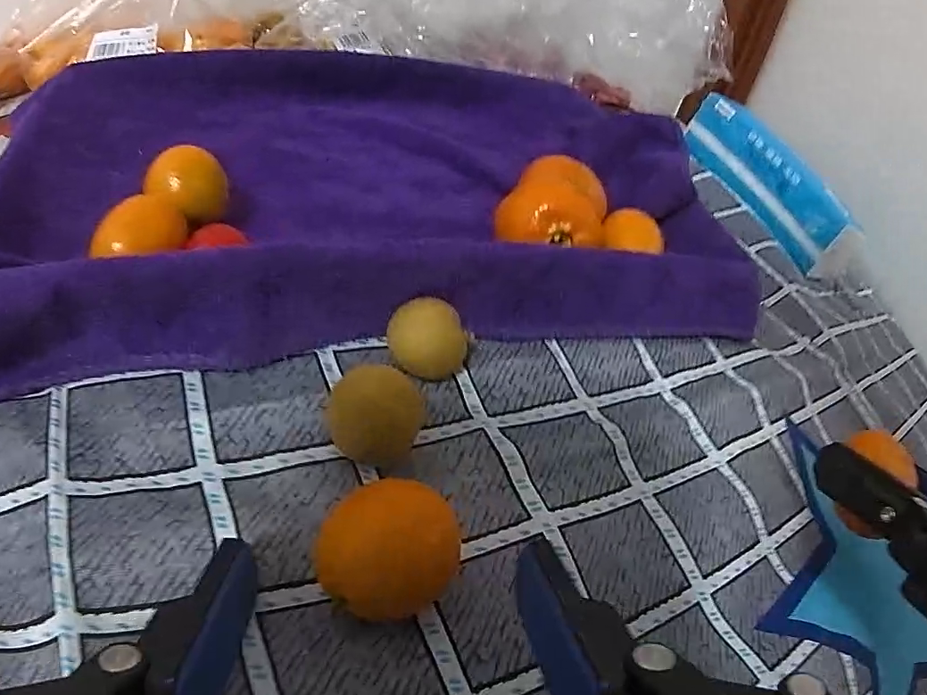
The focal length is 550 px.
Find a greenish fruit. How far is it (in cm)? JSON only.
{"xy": [376, 405], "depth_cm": 14.0}
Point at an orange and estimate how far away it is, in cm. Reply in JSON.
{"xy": [386, 546], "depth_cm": 11.1}
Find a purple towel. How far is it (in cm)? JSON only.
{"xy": [372, 171], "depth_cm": 24.5}
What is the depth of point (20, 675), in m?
0.092
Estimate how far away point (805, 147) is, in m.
0.440
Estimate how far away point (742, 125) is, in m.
0.306
